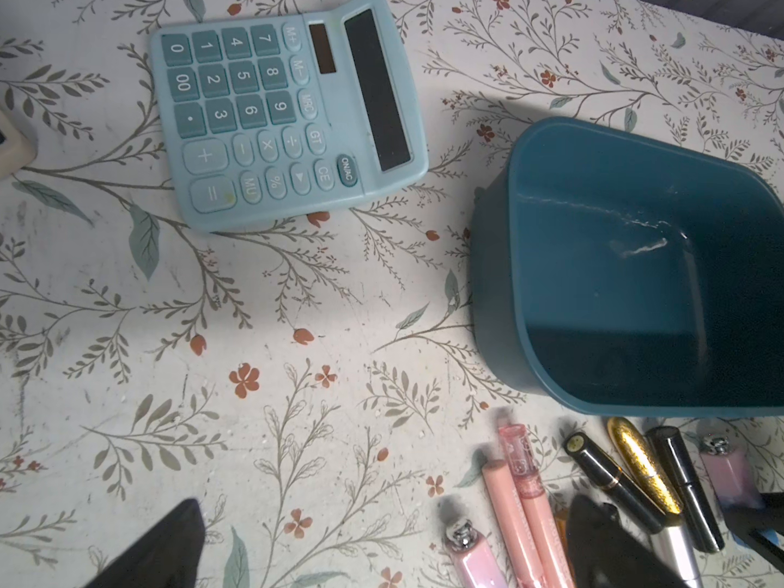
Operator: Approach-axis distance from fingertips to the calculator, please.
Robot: 185 mm
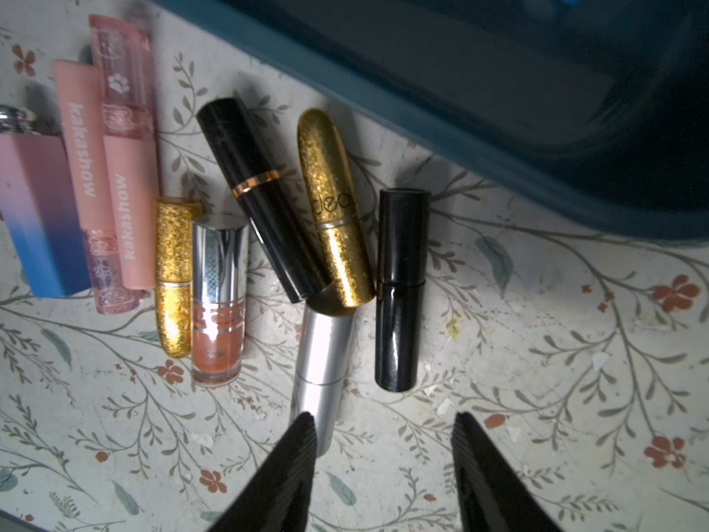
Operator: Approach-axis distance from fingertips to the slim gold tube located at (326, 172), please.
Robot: 51 mm
